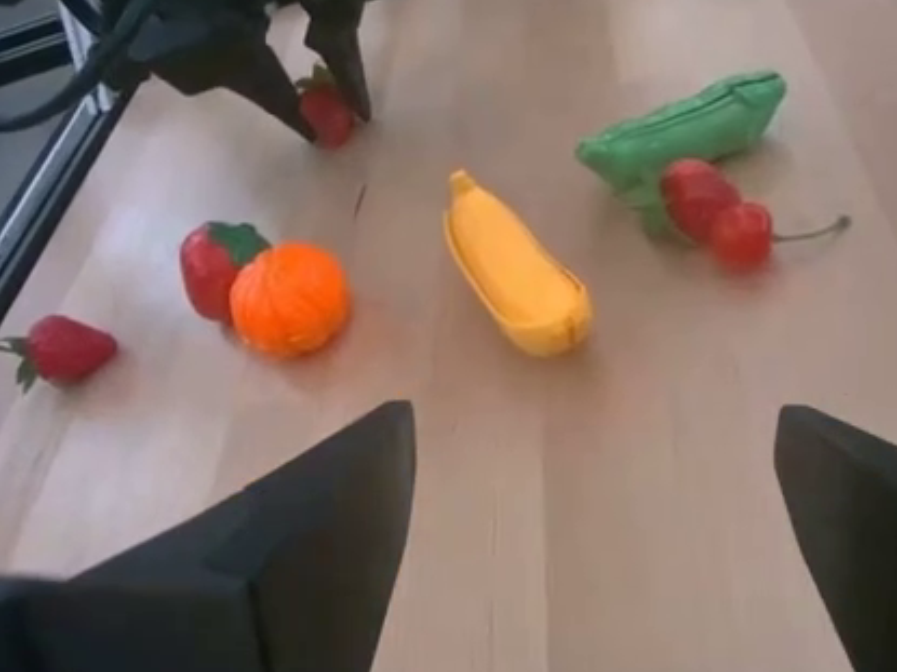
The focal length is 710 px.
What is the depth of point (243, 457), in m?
0.298
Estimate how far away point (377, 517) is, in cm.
7.7
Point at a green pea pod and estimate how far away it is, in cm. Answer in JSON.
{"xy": [705, 126], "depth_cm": 30.2}
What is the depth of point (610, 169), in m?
0.303
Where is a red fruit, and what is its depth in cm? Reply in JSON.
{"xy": [221, 245], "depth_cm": 32.8}
